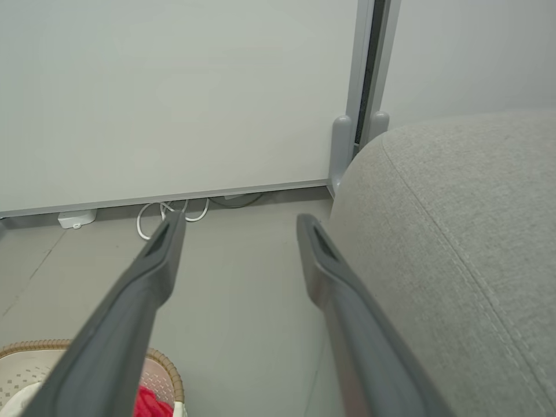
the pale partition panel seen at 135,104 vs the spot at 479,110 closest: The pale partition panel seen at 135,104
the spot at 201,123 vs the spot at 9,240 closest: The spot at 201,123
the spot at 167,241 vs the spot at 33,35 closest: The spot at 167,241
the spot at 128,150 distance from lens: 607 mm
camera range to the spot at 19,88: 490 mm
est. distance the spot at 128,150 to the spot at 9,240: 470 mm
